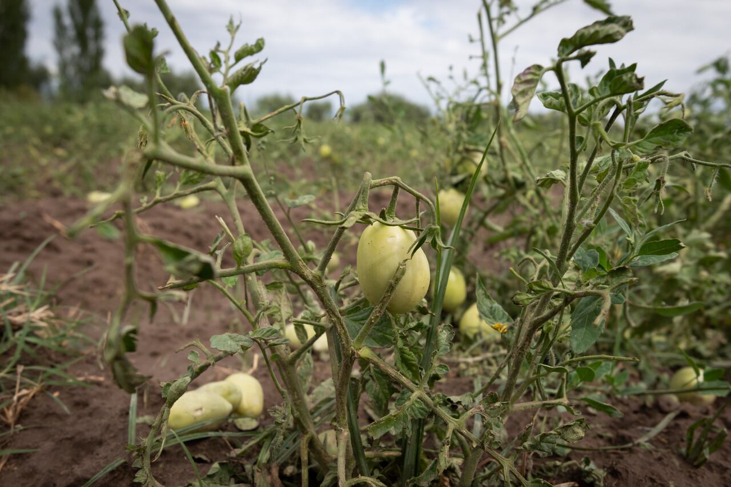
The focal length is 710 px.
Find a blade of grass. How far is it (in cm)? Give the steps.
Position in the image: (436, 317)
Edges: (404, 484), (498, 124)
Span in the image = √((498 − 404)² + (484 − 124)²) = 372 px
Real span ≈ 29.6 cm
Distance from the camera = focal length × real span / span in the image = 710 × 29.6 / 372 = 56.5 cm
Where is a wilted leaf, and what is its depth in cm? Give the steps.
Position in the image: (663, 136)
Edges: (634, 148), (690, 126)
Span in the image = √((690 − 634)² + (148 − 126)²) = 60 px
Real span ≈ 4.0 cm
Distance from the camera = focal length × real span / span in the image = 710 × 4.0 / 60 = 47.3 cm
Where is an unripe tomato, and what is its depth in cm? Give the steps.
Position in the image: (386, 262)
Edges: (370, 224), (412, 308)
Span in the image = √((412 − 370)² + (308 − 224)²) = 94 px
Real span ≈ 6.7 cm
Distance from the camera = focal length × real span / span in the image = 710 × 6.7 / 94 = 50.6 cm
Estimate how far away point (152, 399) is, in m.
0.778
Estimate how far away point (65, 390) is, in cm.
84.0
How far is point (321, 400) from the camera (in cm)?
67.0
